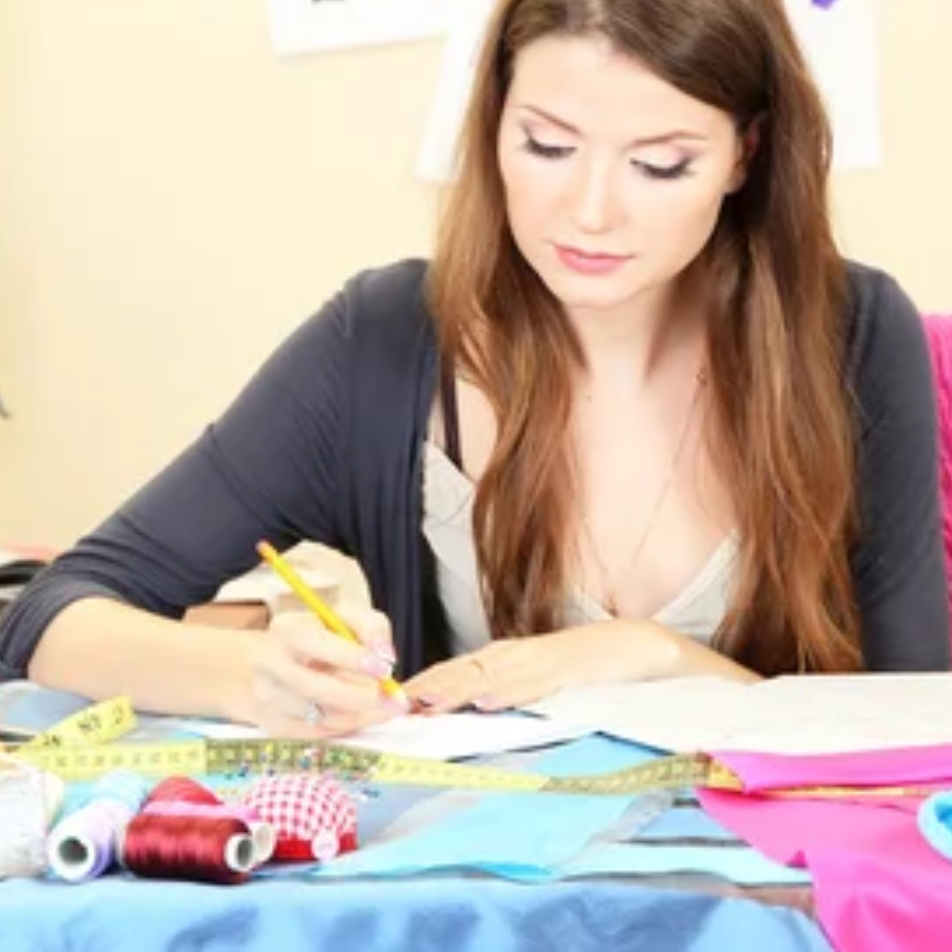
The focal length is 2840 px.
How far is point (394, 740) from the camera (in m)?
1.83
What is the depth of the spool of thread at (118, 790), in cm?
157.3
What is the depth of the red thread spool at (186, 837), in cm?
148.0
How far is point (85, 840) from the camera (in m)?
1.49
